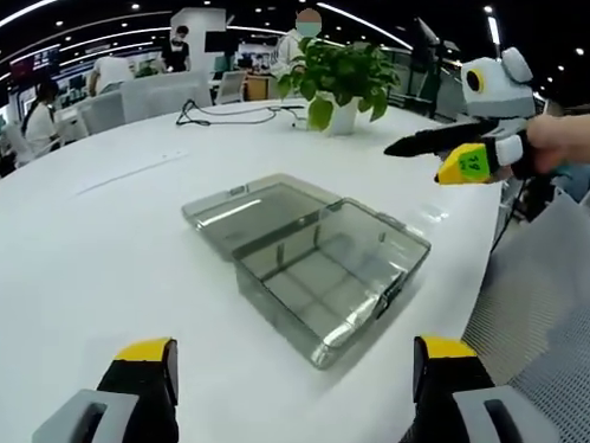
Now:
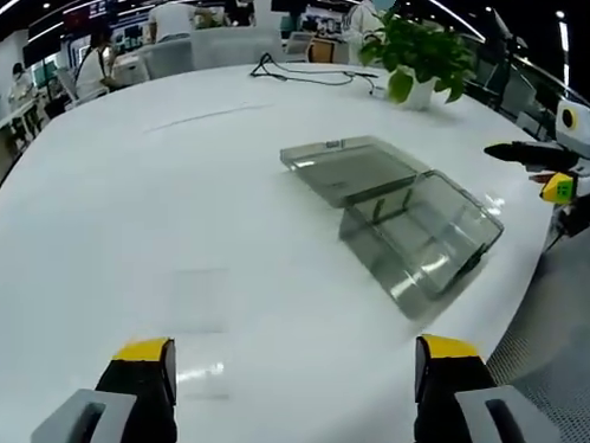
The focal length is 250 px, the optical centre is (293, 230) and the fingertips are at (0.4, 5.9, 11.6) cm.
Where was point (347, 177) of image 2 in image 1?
[245, 225]
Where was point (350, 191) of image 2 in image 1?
[243, 241]
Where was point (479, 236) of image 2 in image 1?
[403, 260]
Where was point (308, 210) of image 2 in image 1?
[209, 267]
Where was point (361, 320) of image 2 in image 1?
[265, 380]
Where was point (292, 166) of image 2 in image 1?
[194, 222]
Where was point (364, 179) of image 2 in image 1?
[265, 224]
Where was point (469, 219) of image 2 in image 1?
[390, 244]
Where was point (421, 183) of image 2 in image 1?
[327, 216]
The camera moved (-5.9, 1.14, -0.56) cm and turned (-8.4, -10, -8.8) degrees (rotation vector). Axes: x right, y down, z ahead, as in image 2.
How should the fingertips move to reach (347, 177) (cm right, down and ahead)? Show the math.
In image 1: (245, 225)
Lens distortion: small
Corrected for the turn = (245, 225) rotated by (8.4, 10, 8.8) degrees = (293, 184)
Shift in x = 293 - 347 = -54 px
Pixels from centre = 293 - 293 = 0 px
Depth = (focal length · move right - pixels from centre · move ahead) / shift = (250 · (-5.9) - 0 · (-0.56)) / (-54) = (-1475 - 0) / (-54) = -1475 / (-54) = 27.3 cm
Right of the camera ≈ 6.0 cm
Down from the camera ≈ -6.1 cm
Offset = (right, down, depth) - fingertips = (6.0, -6.1, 27.3) - (0.4, 5.9, 11.6) = (5.6, -12.0, 15.7) cm
If I closed now, would that point be between the fingertips? no
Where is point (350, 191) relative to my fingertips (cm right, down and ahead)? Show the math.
In image 1: (243, 241)
Lens distortion: small
Corrected for the turn = (243, 241) rotated by (8.4, 10, 8.8) degrees = (289, 200)
Shift in x = 289 - 350 = -61 px
Pixels from centre = 289 - 293 = -4 px
Depth = (focal length · move right - pixels from centre · move ahead) / shift = (250 · (-5.9) - (-4) · (-0.56)) / (-61) = (-1475 - 2.24) / (-61) = -1477.24 / (-61) = 24.2 cm
Right of the camera ≈ 5.7 cm
Down from the camera ≈ -3.9 cm
Offset = (right, down, depth) - fingertips = (5.7, -3.9, 24.2) - (0.4, 5.9, 11.6) = (5.3, -9.8, 12.6) cm
If I closed now, would that point be between the fingertips? no
